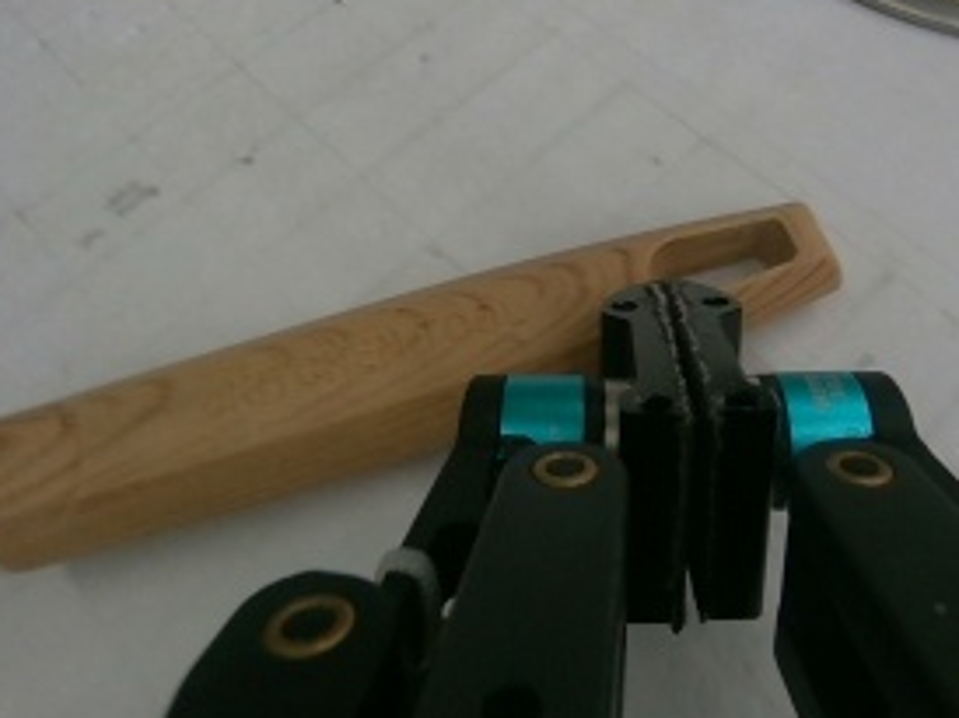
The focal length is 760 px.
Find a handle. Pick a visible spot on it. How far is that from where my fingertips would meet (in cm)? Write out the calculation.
Where the fingertips would meet: at (642, 376), depth ≈ 11.2 cm
Handle: at (330, 380), depth ≈ 10.5 cm
Ahead = object depth − fingertip depth = 10.5 − 11.2 = -0.7 cm
Right of the fingertips ≈ -4.4 cm
Down from the fingertips ≈ 0.0 cm
Distance = √(ahead² + right² + down²) = √((-0.7)² + (-4.4)² + 0.0²) = 4.5 cm
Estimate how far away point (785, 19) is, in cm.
15.1
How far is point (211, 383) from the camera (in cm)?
10.3
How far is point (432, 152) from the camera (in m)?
0.139
